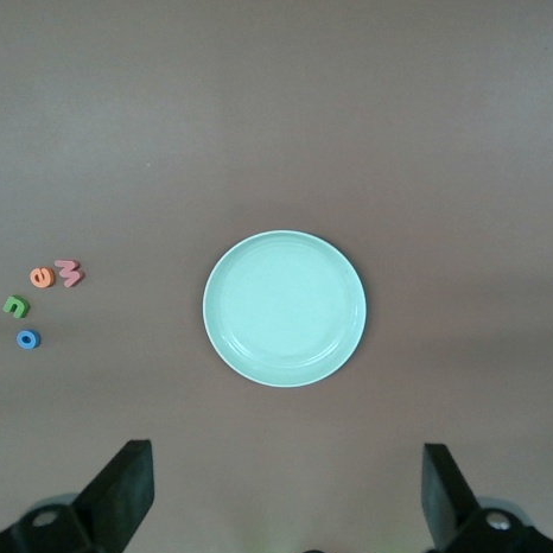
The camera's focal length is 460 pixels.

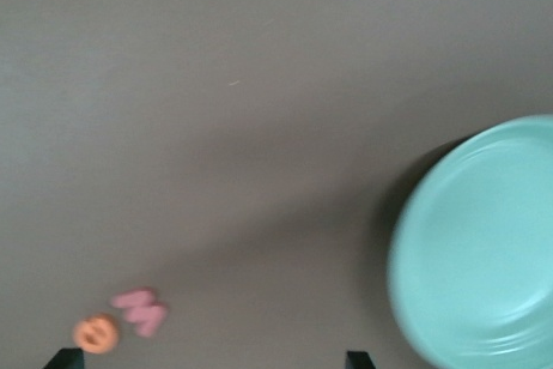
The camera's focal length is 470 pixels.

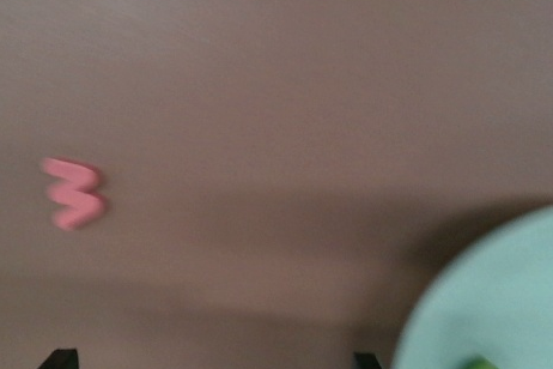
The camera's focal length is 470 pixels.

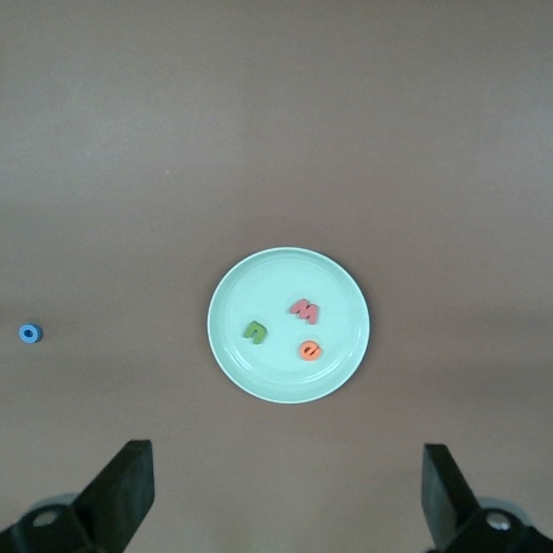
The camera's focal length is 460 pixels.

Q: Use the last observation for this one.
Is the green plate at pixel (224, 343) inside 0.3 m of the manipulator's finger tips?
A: No
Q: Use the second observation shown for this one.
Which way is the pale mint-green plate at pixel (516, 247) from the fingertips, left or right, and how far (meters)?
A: 0.217 right
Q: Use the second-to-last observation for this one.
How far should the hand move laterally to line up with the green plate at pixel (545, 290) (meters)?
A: 0.164 right
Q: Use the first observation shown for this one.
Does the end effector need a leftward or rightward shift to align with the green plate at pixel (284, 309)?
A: left
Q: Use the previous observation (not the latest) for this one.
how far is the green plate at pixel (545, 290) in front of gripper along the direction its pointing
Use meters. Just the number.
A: 0.072
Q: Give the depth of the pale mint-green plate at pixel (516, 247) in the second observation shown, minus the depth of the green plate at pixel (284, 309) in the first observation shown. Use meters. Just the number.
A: -0.228
